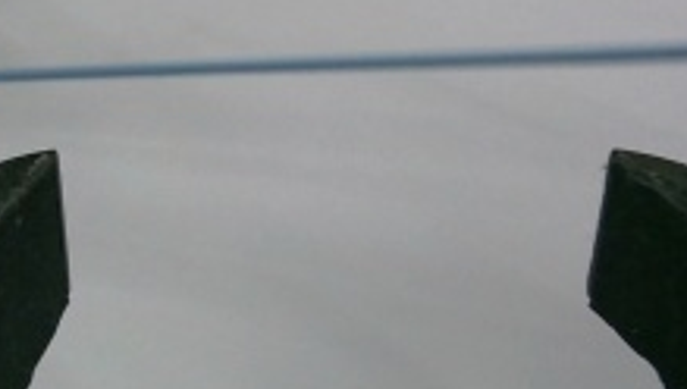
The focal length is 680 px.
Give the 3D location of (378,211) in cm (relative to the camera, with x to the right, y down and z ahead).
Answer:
(1.2, 0.6, 26.4)

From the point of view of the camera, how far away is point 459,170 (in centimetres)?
27.9

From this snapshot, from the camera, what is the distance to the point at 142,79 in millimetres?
317

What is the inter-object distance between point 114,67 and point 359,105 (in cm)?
12.0

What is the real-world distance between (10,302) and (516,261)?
0.198 meters

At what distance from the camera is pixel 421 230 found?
258mm

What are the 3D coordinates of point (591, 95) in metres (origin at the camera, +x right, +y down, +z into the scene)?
(0.108, -0.044, 0.310)

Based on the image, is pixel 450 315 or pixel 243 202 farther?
pixel 243 202

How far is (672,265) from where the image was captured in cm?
9.0

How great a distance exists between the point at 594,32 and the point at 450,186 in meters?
0.130

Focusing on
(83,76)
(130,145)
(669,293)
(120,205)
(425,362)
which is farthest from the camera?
(83,76)

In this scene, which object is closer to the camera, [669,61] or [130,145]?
[130,145]

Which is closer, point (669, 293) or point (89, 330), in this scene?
point (669, 293)

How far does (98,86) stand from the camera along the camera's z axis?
0.313 metres

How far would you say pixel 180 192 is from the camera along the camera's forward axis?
0.270 m

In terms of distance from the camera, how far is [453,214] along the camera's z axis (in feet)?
0.865

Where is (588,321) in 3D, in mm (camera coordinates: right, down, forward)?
(78, 41, 234)

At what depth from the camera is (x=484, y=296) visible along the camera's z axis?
9.43 inches

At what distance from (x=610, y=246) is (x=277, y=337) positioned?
0.475ft

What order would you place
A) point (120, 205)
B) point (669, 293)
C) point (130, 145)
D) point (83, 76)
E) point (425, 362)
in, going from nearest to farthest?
point (669, 293) < point (425, 362) < point (120, 205) < point (130, 145) < point (83, 76)

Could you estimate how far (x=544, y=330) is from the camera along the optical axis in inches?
9.11

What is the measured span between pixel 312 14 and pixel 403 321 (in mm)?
186

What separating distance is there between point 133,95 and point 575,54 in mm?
207
